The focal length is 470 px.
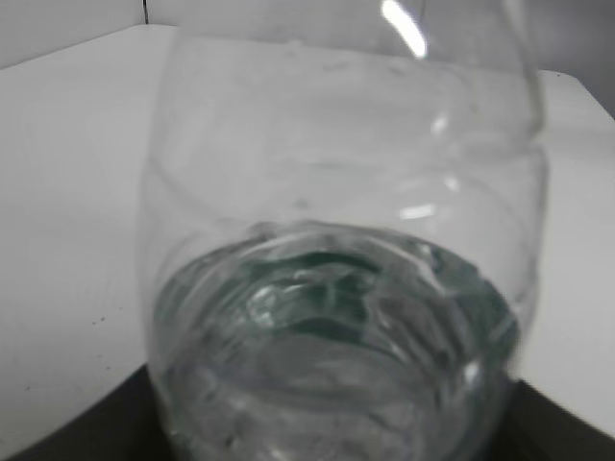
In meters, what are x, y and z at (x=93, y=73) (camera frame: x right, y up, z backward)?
(-0.210, 0.139, -0.468)

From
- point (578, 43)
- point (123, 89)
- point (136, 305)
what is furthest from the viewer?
point (578, 43)

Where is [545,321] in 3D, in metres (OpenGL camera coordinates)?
(0.108, -0.048, -0.216)

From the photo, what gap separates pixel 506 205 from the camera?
0.312 metres

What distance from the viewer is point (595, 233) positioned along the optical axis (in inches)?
11.10

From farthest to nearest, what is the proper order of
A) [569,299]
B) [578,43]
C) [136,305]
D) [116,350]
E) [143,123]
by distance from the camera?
[578,43], [143,123], [569,299], [136,305], [116,350]

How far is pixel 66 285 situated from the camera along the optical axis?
0.212 metres

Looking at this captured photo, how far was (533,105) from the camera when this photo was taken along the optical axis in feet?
1.562

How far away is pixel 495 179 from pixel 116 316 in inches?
10.51

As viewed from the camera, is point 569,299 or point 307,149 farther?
point 307,149

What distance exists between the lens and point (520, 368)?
194mm

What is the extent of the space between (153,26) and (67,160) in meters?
0.415

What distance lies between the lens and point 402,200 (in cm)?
30.9

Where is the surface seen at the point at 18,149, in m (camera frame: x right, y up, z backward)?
(-0.194, 0.044, -0.320)

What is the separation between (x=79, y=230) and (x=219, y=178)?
0.096 meters

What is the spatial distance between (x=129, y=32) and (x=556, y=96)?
519 mm

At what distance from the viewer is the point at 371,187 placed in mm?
320

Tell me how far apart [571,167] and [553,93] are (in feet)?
0.644

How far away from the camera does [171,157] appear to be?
333mm

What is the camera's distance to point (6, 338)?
0.185 meters

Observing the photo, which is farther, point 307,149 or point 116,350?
point 307,149

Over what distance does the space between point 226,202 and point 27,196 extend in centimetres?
11.1
